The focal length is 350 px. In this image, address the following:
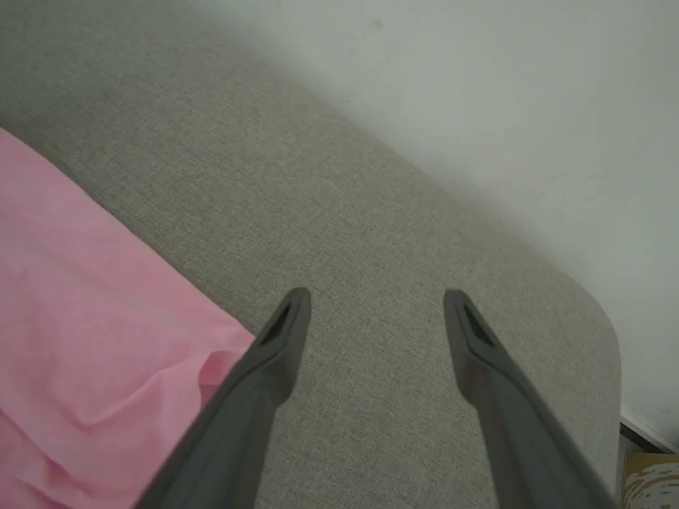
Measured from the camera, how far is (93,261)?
0.216m

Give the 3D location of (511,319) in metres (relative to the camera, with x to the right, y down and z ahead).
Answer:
(0.162, 0.061, 0.312)

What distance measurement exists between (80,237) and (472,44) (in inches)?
14.74

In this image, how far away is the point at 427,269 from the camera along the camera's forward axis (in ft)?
0.997

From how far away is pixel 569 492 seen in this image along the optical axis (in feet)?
0.157

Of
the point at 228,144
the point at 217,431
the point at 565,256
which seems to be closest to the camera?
the point at 217,431

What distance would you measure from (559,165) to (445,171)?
0.146m

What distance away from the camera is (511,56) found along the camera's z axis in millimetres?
326

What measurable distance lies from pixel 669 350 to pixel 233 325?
643mm

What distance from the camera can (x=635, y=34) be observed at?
0.844 ft

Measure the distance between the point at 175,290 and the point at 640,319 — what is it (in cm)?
60.9

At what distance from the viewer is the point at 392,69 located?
0.409m

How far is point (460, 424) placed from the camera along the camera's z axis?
0.817 feet

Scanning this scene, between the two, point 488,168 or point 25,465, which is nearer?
point 25,465

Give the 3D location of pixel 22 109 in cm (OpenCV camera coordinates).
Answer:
(-21.8, -10.0, 25.2)

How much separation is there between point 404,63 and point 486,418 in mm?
418

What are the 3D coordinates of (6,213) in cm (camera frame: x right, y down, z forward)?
(-19.4, -2.4, 21.5)

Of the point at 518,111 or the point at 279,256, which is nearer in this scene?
the point at 279,256

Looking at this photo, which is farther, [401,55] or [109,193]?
[401,55]

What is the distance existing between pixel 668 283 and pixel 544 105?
298 millimetres

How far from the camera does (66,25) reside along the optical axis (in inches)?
11.75

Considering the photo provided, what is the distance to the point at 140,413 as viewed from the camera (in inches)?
7.31

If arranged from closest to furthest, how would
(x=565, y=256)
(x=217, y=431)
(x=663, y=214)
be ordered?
(x=217, y=431) < (x=663, y=214) < (x=565, y=256)
